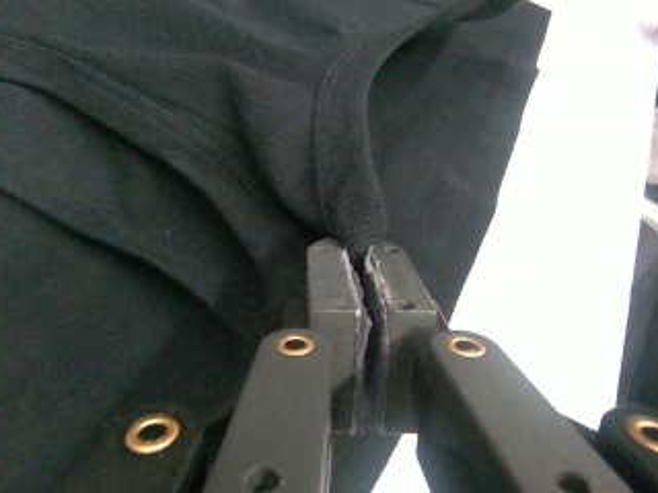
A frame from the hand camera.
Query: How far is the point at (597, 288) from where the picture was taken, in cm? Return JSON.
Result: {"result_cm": 20.0}
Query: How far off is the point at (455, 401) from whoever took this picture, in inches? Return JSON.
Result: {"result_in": 2.5}
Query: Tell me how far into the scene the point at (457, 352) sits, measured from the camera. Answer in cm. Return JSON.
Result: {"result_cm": 7.3}
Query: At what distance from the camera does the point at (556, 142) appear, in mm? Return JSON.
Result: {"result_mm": 240}
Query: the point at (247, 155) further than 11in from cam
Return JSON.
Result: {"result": false}
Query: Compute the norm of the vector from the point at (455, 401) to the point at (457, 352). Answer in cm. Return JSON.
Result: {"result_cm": 1.1}
